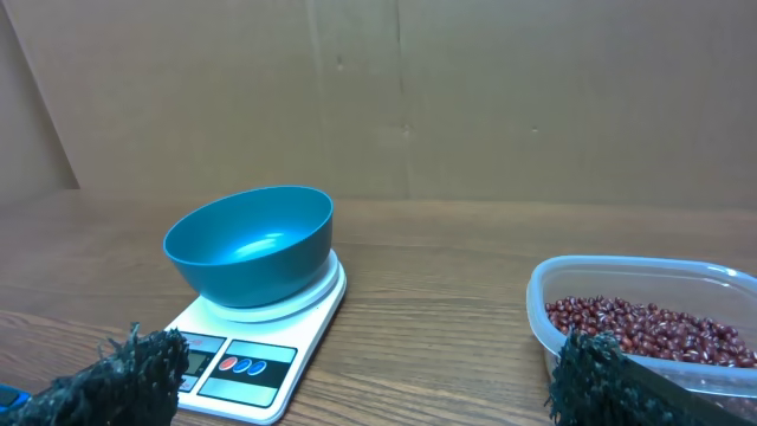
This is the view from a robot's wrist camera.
In the approach direction, what's the distance between the fingertips and the deep bright-blue round bowl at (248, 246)?
(a) 32.3 centimeters (b) 20.4 centimeters
Answer:
(a)
In the approach direction, what's the distance between the fingertips and the scale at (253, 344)?
(a) 18.7 centimeters (b) 29.5 centimeters
Answer:
(a)
Checking alignment with the deep bright-blue round bowl: does the arm go left or right?
(a) left (b) right
Answer:
(a)
